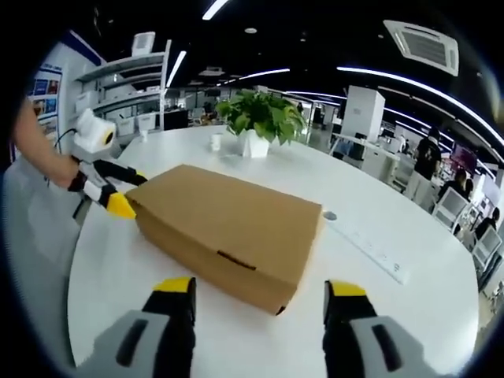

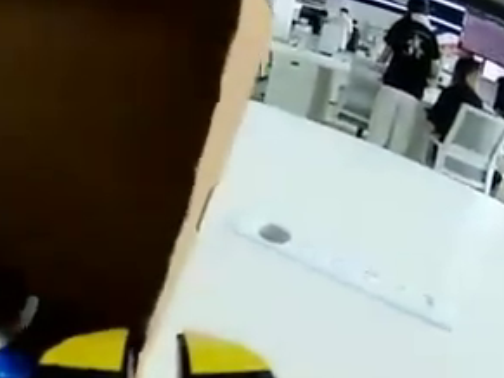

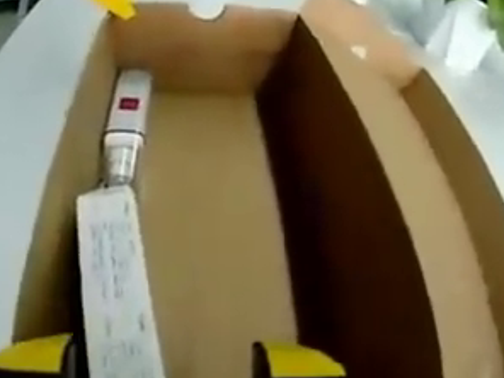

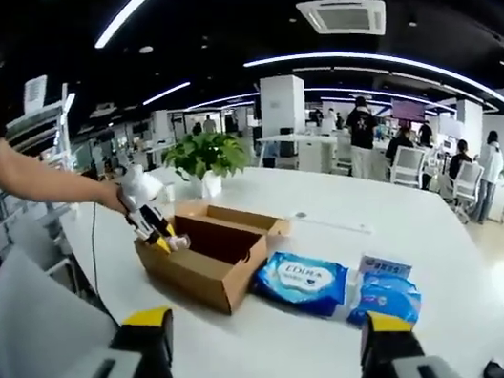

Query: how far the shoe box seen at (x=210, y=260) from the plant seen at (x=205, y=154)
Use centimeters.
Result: 47.8 cm
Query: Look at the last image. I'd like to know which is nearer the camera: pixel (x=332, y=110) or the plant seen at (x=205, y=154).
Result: the plant seen at (x=205, y=154)
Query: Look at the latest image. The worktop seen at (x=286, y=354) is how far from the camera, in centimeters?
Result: 22.6 cm
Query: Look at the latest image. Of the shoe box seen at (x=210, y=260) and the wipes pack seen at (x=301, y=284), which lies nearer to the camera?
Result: the wipes pack
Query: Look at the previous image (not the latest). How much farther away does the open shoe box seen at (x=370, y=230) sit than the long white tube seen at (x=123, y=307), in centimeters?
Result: 5.1 cm
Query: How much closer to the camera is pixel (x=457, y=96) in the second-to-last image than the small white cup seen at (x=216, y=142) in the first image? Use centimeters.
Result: 29.6 cm
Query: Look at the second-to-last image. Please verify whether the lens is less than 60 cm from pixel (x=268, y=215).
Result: yes
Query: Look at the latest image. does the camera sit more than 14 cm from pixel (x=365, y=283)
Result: yes
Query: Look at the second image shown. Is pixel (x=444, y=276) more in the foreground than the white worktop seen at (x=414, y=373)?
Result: no
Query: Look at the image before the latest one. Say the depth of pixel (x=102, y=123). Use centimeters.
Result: 23.1 cm
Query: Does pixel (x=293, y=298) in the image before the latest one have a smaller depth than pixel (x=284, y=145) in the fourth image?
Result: yes
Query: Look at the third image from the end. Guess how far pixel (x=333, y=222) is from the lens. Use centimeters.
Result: 50.0 cm
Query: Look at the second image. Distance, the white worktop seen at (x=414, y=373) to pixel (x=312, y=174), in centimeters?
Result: 40.5 cm
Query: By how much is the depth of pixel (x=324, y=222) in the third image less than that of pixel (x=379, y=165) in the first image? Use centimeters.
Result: 205.2 cm
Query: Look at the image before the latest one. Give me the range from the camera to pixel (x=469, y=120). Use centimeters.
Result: 41.2 cm
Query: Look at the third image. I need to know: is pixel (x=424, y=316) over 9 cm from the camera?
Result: yes
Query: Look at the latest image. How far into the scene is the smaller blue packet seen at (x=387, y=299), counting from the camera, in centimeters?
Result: 23.6 cm
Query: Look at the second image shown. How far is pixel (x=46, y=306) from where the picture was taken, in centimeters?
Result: 17.3 cm
